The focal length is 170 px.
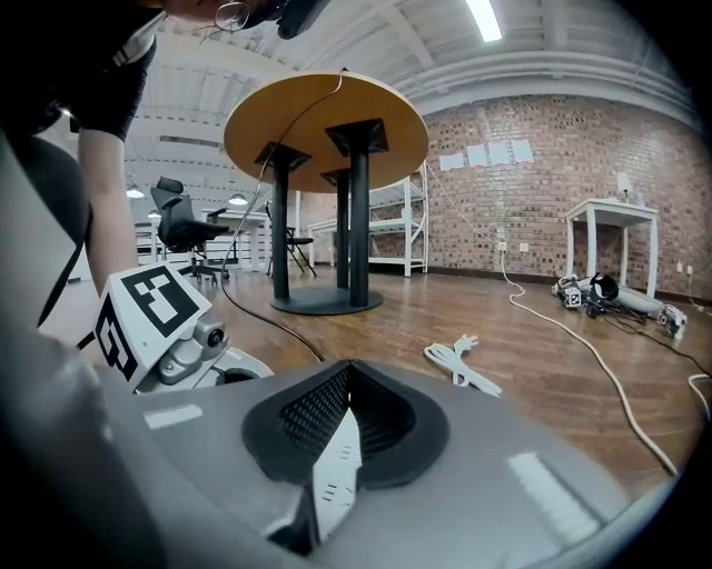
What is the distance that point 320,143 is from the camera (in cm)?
55.4

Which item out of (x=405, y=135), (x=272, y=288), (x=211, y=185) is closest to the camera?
(x=405, y=135)

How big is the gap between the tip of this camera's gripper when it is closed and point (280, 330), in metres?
0.371

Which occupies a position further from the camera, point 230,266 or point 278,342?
point 230,266

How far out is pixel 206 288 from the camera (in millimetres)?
914

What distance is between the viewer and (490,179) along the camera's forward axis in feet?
4.222

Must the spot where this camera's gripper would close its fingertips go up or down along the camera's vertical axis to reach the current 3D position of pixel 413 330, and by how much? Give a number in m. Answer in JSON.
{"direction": "down", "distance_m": 0.080}

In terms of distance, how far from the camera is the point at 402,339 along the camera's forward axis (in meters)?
0.378

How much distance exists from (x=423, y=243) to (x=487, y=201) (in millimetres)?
837

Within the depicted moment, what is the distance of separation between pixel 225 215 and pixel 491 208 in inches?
103.68

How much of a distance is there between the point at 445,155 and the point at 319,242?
8.223 feet

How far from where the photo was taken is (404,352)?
0.322 m

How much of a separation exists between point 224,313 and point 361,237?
55.7 centimetres

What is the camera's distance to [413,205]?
1884 mm

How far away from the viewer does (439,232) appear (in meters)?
1.746

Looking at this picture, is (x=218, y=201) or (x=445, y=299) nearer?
(x=445, y=299)

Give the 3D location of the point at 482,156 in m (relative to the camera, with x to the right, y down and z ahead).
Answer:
(1.320, -1.312, 1.272)

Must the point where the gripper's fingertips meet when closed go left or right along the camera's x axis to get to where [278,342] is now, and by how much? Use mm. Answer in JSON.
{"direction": "left", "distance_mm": 171}

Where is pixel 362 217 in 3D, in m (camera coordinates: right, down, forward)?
(0.019, -0.225, 0.572)

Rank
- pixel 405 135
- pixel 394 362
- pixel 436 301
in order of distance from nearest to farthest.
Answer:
pixel 394 362 < pixel 405 135 < pixel 436 301

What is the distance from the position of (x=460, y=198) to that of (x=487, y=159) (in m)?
0.534

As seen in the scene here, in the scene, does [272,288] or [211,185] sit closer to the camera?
[272,288]

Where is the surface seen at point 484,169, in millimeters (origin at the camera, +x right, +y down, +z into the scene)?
(1323, -1154, 1297)

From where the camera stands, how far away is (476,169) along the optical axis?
4.426 ft

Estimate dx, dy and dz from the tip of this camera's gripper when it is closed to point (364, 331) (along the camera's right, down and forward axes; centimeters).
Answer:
(2.7, 8.0, 31.8)

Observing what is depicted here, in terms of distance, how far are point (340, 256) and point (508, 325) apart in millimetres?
806

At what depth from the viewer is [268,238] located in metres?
1.703
